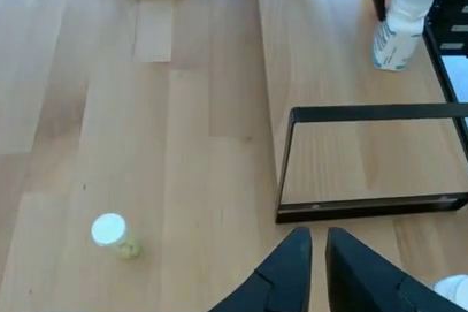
Query: Which of the round white cap @ (109, 225) or the chunky white bottle @ (398, 33) would come nearer the other if slid rightward in the camera's view?
Result: the round white cap
Query: If the chunky white bottle @ (398, 33) tows the round white cap @ (109, 225) behind it, which way is the pair heading in the image, right or left?
Result: right
Query: If the image were displayed upside down on a monitor, which of the chunky white bottle @ (398, 33) or the round white cap @ (109, 225) would a viewer see further down the screen?
Result: the chunky white bottle
